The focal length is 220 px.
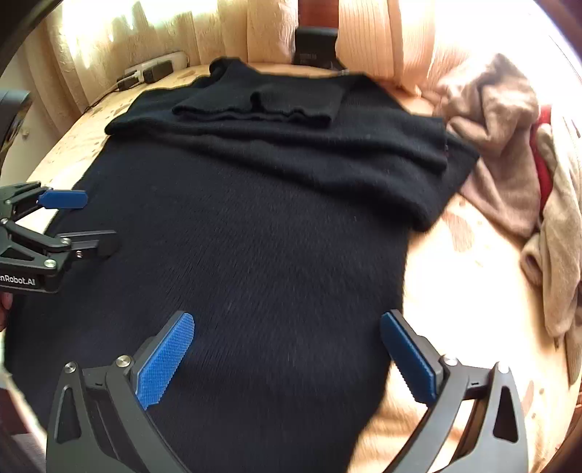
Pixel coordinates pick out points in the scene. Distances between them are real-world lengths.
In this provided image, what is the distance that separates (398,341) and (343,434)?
2.13 inches

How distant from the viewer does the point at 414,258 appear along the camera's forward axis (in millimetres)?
128

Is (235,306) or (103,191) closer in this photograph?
(235,306)

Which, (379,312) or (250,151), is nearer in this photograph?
(379,312)

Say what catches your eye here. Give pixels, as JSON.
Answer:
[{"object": "power strip", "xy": [176, 60]}]

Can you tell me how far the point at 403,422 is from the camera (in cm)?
8.1

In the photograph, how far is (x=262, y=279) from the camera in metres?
0.115

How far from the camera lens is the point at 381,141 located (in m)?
0.135

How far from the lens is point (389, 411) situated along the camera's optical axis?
85 mm

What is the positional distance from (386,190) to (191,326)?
0.437ft

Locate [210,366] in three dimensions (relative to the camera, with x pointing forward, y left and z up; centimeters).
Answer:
(9.3, 3.9, -5.8)

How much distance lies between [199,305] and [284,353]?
5.1 centimetres

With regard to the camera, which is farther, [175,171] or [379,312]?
[175,171]

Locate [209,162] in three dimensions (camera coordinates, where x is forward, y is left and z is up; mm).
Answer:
(159, 63, 67)

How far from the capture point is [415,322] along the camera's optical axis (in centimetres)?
10.7

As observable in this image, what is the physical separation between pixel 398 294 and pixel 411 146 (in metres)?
0.105

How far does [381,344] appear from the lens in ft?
0.321

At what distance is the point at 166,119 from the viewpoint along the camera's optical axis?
0.582 feet
